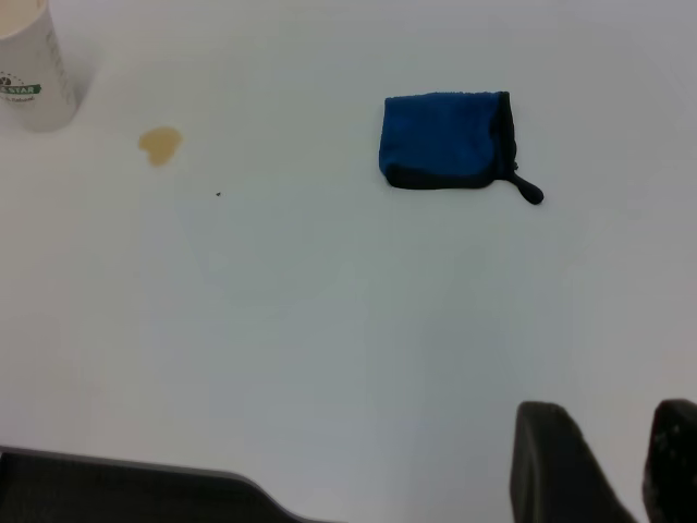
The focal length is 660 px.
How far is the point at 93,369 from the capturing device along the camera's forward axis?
0.511 m

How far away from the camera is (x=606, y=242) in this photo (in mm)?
567

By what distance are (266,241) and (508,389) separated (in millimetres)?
234

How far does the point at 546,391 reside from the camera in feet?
1.623

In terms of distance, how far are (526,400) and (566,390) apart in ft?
0.104

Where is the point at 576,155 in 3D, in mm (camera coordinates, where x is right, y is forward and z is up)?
(217, 620, 104)

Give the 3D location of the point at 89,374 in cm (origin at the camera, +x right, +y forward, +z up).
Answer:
(-19.3, 50.9, -8.2)

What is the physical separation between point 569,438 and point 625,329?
45.7cm

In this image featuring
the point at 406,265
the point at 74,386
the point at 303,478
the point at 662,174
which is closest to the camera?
the point at 303,478

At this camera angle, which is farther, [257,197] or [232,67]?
[232,67]

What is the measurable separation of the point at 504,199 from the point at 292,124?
0.216m

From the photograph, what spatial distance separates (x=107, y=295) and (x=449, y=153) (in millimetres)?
326

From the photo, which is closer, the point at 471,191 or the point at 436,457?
the point at 436,457

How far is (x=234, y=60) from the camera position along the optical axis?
69.9cm

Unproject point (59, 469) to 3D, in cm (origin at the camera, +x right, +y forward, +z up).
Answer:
(-19.9, 47.1, -14.2)

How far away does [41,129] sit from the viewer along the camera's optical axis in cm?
64.2

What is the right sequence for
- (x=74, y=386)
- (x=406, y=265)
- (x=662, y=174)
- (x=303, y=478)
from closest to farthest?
(x=303, y=478)
(x=74, y=386)
(x=406, y=265)
(x=662, y=174)

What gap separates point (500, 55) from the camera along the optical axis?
0.697 metres

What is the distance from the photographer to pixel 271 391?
49.9cm

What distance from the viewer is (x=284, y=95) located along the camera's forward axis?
0.670 m

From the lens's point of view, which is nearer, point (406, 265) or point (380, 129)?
point (406, 265)

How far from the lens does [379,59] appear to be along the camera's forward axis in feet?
2.286

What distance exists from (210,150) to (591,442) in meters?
0.414
